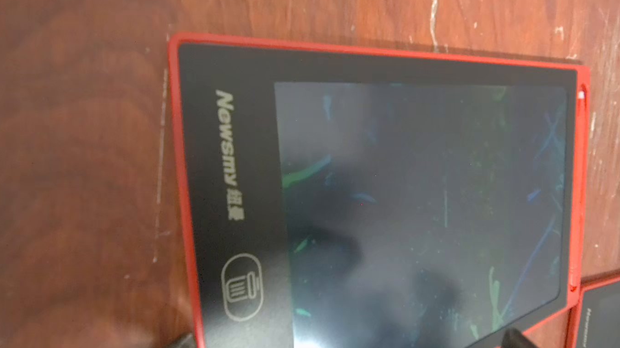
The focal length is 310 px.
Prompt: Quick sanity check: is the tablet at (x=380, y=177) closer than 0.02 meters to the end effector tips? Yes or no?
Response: No.

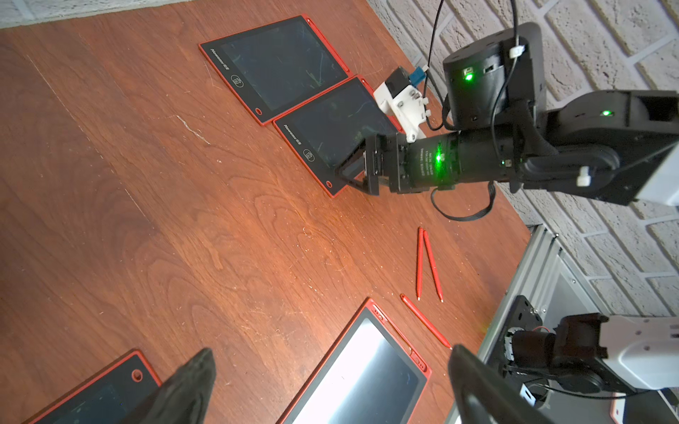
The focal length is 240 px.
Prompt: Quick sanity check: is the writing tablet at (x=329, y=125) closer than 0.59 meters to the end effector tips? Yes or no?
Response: Yes.

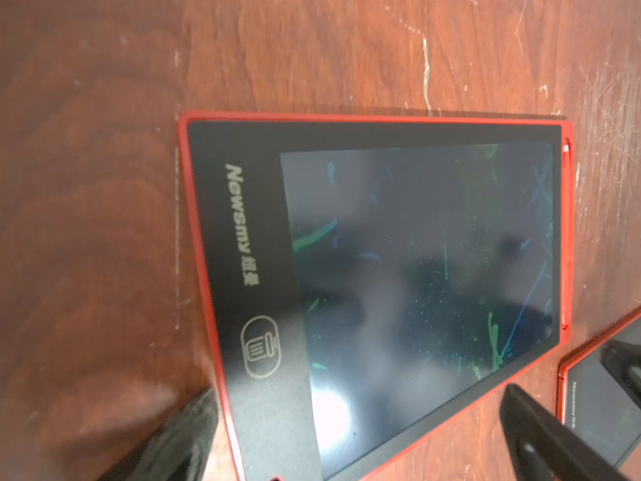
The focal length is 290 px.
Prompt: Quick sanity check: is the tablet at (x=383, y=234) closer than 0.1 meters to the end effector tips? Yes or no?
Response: Yes.

